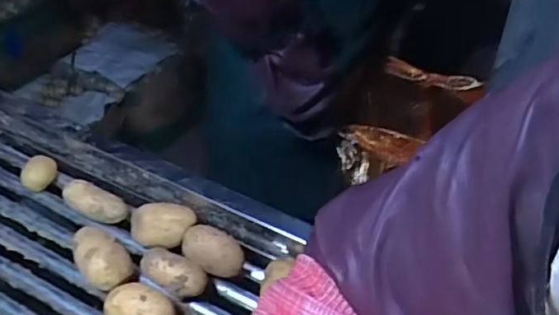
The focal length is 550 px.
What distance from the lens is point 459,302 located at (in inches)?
10.72

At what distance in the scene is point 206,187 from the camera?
1.967 ft

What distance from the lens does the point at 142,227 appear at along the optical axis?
579 millimetres

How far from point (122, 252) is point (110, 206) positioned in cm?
6.5

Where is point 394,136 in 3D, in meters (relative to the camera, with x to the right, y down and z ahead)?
(0.188, -0.034, 0.891)

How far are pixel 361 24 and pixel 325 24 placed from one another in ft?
0.293

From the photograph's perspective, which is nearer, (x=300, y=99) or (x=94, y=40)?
(x=300, y=99)

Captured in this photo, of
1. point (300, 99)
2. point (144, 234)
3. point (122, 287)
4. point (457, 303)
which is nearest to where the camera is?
point (457, 303)

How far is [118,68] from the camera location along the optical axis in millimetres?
1658

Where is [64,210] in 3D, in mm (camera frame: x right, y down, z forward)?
(-250, 61, 647)

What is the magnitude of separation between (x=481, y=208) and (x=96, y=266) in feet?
1.359

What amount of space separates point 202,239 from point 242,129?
0.510m

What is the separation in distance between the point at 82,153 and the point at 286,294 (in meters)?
0.407

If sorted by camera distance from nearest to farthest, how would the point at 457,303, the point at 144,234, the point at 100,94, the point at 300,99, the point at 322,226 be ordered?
the point at 457,303, the point at 322,226, the point at 144,234, the point at 300,99, the point at 100,94

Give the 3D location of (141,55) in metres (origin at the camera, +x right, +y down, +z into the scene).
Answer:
(-0.413, -0.306, 1.660)

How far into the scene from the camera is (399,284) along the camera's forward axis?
291mm

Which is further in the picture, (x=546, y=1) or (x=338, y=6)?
(x=338, y=6)

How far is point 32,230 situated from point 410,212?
0.489 m

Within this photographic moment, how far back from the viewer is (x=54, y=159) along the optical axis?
68.3 cm

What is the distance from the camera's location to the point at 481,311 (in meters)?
0.266

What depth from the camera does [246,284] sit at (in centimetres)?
57.9

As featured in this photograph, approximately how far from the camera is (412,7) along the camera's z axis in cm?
97.3

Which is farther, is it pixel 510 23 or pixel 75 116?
pixel 75 116
